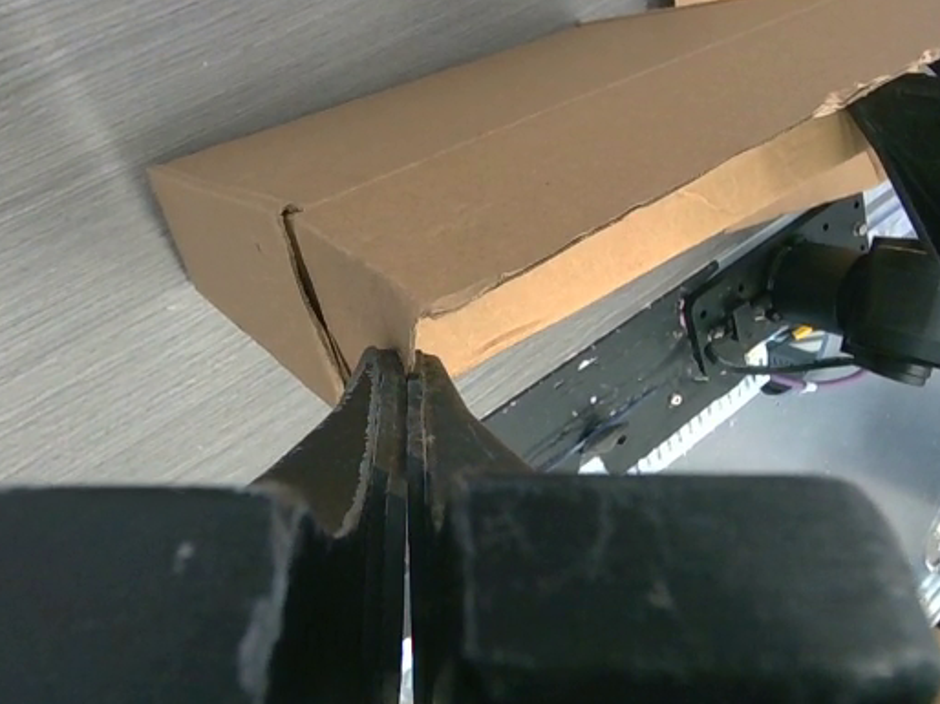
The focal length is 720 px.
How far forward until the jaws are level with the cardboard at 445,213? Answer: around 3.8 centimeters
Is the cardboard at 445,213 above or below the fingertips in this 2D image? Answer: above
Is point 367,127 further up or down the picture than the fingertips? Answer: up
